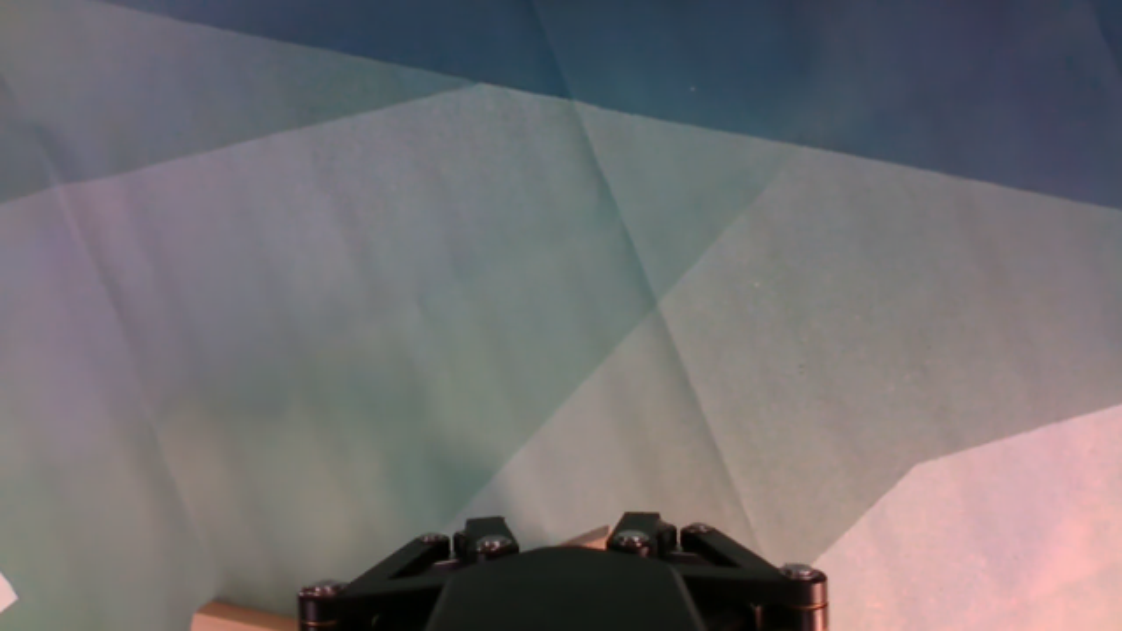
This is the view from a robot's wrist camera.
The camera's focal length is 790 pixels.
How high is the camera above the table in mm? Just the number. 328
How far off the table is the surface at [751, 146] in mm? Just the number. 0
